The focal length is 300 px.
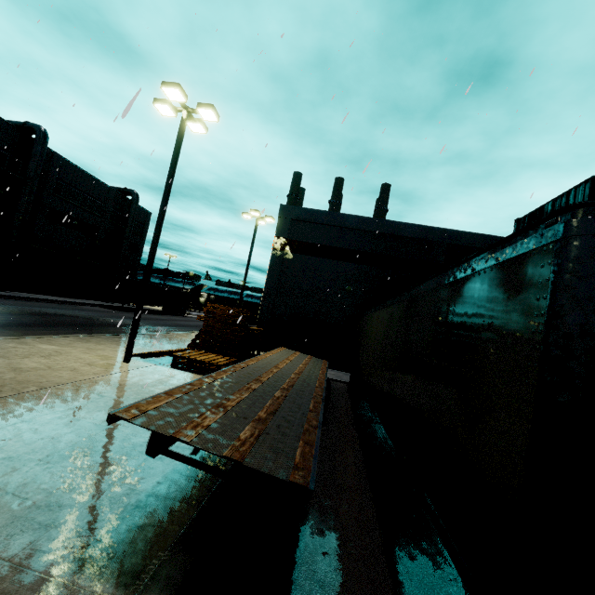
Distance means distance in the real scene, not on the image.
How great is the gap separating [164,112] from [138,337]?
1132 centimetres

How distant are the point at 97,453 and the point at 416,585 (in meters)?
4.97

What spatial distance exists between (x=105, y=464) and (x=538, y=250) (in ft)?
19.7

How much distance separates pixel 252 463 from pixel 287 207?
20.9m

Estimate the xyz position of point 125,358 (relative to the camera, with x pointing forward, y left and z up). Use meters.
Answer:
(10.68, 6.16, -2.19)

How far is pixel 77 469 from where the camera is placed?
4.28 metres

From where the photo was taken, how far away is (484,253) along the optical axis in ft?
10.3

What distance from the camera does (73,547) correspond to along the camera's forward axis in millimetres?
3051

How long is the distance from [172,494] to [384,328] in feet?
19.8

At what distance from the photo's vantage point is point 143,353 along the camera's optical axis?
1147 cm

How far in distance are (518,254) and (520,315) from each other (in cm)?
53

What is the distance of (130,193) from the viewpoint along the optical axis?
41.5 m

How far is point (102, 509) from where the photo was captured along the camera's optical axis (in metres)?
3.62

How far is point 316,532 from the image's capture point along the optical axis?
4.36 meters

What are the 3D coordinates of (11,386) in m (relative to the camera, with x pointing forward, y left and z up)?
(6.69, 6.43, -2.00)

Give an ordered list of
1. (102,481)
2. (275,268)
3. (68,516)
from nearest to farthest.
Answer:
(68,516) < (102,481) < (275,268)

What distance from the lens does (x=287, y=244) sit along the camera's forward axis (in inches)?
867

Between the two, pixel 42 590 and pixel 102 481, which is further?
pixel 102 481

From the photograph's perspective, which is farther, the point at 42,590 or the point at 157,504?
the point at 157,504

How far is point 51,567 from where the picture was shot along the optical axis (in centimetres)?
279

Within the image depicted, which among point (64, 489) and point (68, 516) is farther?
point (64, 489)

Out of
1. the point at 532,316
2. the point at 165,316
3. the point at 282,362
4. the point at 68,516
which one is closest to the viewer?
the point at 532,316

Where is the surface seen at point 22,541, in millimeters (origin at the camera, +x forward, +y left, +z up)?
(3000, 2770, -2461)
